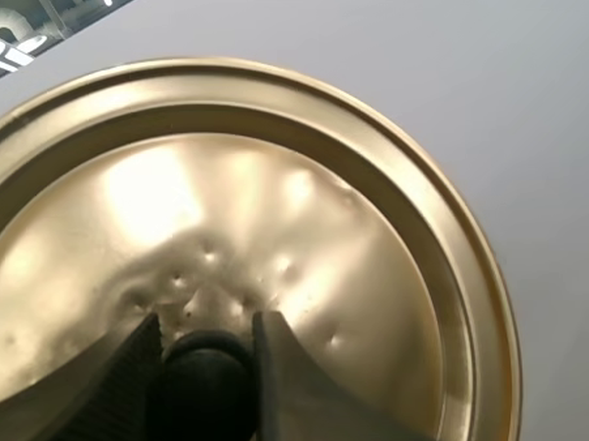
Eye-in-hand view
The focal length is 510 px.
From the viewpoint of this photo, the spot at pixel column 477, row 140 is 463 mm away.
Relative to the camera, the spot at pixel column 415, row 59 sits at a depth of 438 mm.
The distance between the lens and the spot at pixel column 178, row 39 is 391 mm.
The camera is separated from the spot at pixel column 525, row 307 by 506 mm.
The real-world distance between the spot at pixel column 178, row 39 and the spot at pixel column 421, row 56 is approximately 205 mm.
Relative to the camera, the spot at pixel column 421, row 56 sits at a depth of 439 mm.
As far as I can tell, the spot at pixel column 293, row 28 is 410 mm from the camera.
